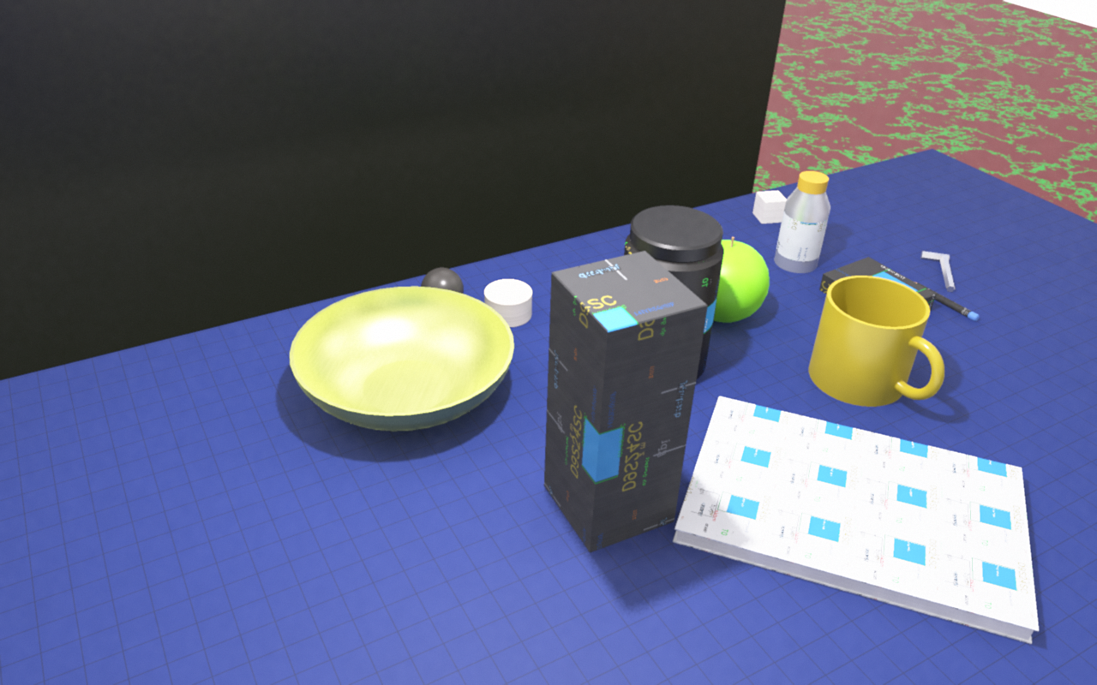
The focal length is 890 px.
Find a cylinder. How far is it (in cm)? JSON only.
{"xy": [510, 300], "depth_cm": 86.7}
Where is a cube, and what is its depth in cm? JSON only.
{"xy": [769, 206], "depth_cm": 106.2}
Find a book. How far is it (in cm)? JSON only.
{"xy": [865, 515], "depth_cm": 66.4}
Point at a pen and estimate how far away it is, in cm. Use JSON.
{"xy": [954, 306], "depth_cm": 92.3}
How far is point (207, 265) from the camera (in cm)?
120.7
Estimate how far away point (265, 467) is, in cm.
70.8
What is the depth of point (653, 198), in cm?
154.8
